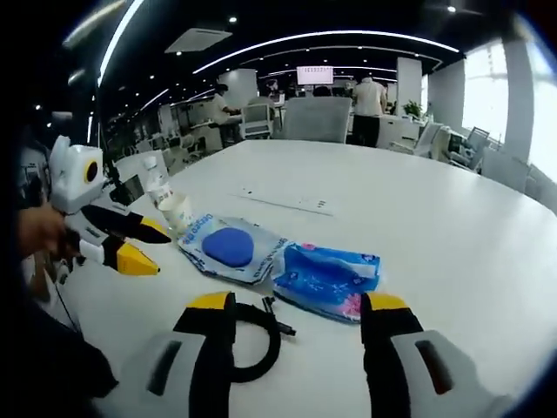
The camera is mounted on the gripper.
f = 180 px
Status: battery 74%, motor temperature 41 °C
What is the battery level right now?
74%
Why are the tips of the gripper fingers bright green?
The tips aren't green; they are yellow.
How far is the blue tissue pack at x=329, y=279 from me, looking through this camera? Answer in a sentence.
It's roughly 9.2 inches from the lens.
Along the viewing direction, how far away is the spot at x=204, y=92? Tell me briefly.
Roughly 170.7 inches.
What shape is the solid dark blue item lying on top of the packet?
A rounded oval
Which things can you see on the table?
There are two blue-patterned packets, a dark blue oval item, a coiled black cable, a paper cup, and a white bottle.
